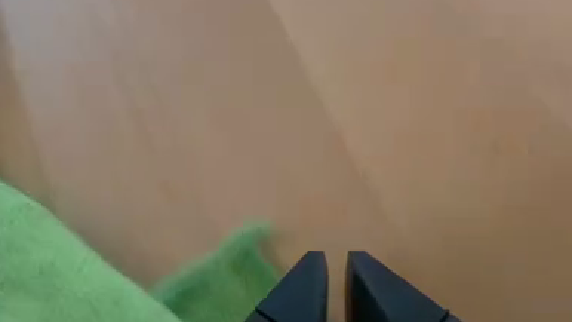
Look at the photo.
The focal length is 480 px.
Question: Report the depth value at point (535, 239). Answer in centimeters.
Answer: That's 11.3cm.

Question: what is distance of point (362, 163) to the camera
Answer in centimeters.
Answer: Point (362, 163) sits about 13.1cm away.

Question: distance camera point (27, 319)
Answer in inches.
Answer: 4.9in or so.

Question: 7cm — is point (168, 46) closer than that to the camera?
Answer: nope

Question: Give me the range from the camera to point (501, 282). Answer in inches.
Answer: The depth is 4.4in.

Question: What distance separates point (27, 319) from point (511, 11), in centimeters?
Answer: 15.4cm

